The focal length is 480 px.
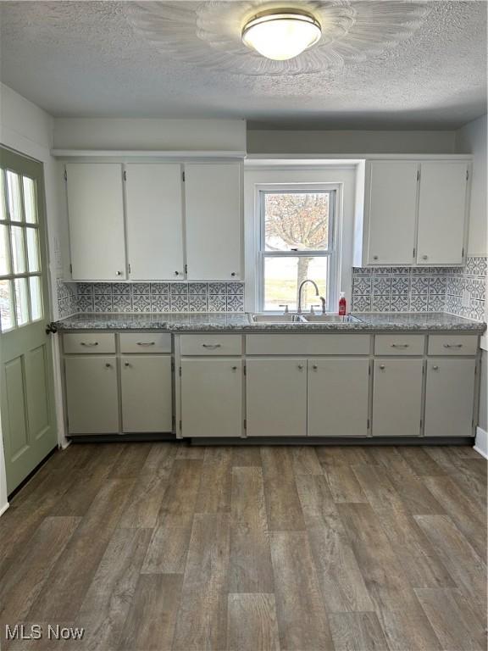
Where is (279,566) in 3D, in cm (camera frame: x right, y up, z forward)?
(16, -111, 220)

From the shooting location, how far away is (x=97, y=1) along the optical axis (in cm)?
182

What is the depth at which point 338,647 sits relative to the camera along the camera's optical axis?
1752mm

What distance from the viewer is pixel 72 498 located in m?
2.80

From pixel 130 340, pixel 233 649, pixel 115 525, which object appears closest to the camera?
pixel 233 649

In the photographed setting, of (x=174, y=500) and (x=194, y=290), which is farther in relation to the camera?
(x=194, y=290)

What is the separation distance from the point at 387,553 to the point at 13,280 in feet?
8.36

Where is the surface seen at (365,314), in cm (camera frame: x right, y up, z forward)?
(102, 9, 400)

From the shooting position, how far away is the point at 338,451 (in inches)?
137

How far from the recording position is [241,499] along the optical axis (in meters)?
2.78

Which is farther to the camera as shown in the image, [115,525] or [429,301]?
[429,301]

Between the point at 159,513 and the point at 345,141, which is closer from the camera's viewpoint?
the point at 159,513

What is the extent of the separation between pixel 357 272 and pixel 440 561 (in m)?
2.36

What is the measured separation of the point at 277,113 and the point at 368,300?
1673mm

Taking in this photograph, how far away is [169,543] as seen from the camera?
2371 millimetres

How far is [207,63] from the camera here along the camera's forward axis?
2414 millimetres

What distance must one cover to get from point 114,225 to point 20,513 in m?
2.04

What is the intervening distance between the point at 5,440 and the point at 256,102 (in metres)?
2.57

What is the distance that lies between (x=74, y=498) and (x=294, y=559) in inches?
53.2

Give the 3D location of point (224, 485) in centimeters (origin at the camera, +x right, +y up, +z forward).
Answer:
(-12, -99, 296)

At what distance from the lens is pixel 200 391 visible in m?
3.49

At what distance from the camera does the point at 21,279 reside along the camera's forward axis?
2.98 metres

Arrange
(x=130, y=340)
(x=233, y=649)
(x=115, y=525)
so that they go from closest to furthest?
1. (x=233, y=649)
2. (x=115, y=525)
3. (x=130, y=340)
